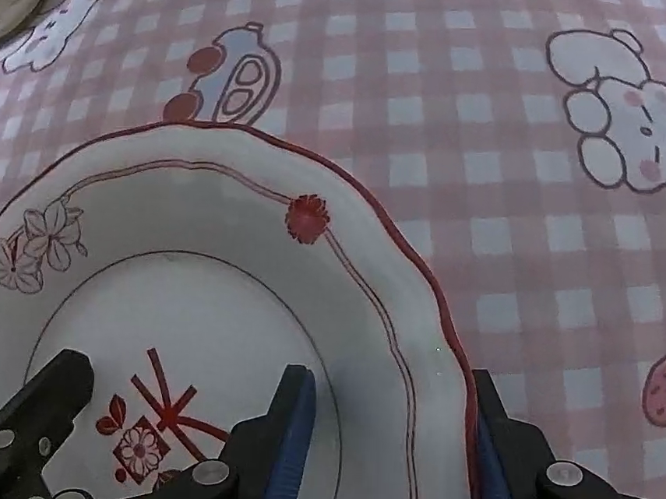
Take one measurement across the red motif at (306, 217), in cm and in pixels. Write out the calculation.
Physical size ≈ 1.2 cm
Opposite edges: (290, 235), (324, 200)
Size in pixels = √((324 − 290)² + (235 − 200)²) = 49 px
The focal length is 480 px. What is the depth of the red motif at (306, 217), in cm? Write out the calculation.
Distance from the camera = focal length × physical size ÷ size in pixels = 480 × 1.2 ÷ 49 = 11.8 cm
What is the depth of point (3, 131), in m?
0.182
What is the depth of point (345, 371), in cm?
11.7
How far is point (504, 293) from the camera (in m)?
0.139
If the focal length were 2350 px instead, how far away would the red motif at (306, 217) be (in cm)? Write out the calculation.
Distance from the camera = focal length × physical size ÷ size in pixels = 2350 × 1.2 ÷ 49 = 57.6 cm
